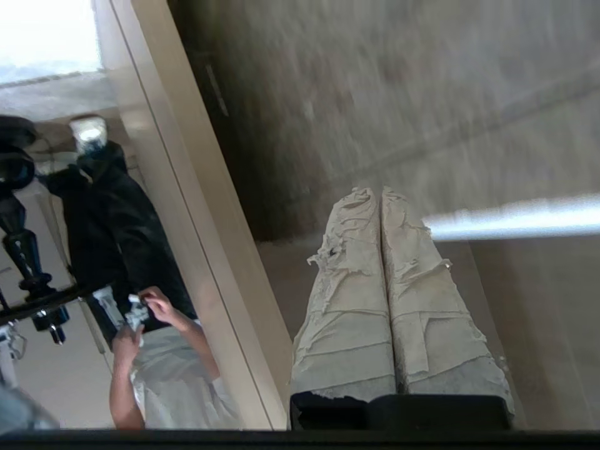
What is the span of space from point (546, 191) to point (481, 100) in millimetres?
65

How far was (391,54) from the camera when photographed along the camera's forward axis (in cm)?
28.6

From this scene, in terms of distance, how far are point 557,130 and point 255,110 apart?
0.445 m

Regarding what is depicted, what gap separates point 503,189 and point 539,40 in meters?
0.088

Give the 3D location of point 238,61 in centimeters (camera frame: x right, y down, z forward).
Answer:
(-8.5, -23.0, 57.8)

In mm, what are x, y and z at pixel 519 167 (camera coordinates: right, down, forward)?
(128, -34, 223)

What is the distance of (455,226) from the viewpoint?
29.2 cm

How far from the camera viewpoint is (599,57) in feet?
0.538

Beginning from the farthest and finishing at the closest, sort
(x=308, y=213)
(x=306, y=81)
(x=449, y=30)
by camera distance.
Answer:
(x=308, y=213) → (x=306, y=81) → (x=449, y=30)

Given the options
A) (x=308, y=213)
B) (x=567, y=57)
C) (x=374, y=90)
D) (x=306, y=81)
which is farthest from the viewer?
(x=308, y=213)

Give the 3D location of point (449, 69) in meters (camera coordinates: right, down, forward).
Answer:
(0.093, -0.097, 0.243)

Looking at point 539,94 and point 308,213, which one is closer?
point 539,94

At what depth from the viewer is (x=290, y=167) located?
53.9cm

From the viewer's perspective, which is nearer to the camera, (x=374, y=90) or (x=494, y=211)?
(x=494, y=211)

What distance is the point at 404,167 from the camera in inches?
12.66

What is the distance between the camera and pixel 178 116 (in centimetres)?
51.4

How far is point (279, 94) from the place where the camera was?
0.492m

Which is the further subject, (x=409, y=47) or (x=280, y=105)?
(x=280, y=105)

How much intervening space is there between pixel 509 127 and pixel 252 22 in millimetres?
375

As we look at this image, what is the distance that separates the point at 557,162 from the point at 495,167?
0.041m

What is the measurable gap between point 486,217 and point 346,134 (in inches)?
6.63

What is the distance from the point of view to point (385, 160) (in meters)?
0.342

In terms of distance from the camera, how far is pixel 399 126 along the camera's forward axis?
30.8 centimetres
